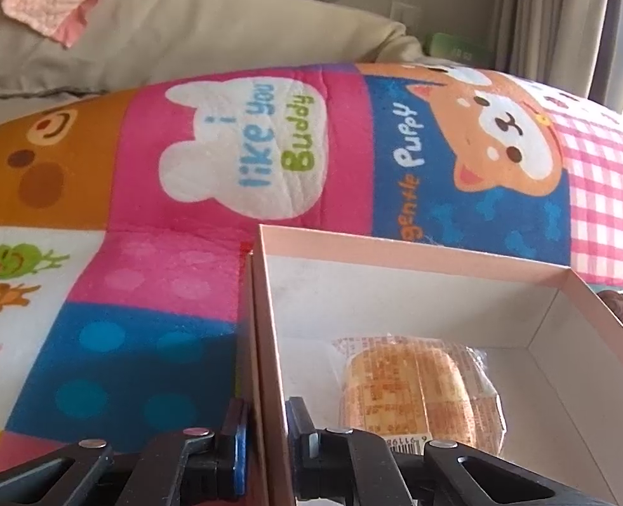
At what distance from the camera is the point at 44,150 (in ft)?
1.06

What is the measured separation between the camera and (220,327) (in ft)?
0.82

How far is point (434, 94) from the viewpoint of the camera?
0.42 metres

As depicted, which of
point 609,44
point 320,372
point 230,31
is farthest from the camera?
point 230,31

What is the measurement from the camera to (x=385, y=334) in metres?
0.24

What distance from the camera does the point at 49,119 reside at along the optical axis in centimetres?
34.6

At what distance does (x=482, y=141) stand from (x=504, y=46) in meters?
0.70

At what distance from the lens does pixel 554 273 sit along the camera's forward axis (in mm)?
244

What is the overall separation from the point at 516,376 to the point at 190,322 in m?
0.19

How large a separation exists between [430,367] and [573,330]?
0.10 meters

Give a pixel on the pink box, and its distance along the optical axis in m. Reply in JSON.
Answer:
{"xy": [419, 270], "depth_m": 0.231}

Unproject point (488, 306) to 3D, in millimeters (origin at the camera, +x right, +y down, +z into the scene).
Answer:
(97, 27, 244)

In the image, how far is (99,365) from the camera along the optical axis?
20.5cm

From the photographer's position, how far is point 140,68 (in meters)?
0.91

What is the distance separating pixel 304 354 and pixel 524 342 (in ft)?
0.46

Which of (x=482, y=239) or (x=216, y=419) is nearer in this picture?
(x=216, y=419)

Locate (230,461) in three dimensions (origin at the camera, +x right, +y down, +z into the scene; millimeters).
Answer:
(-16, 43, 91)

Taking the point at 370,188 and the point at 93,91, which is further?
the point at 93,91
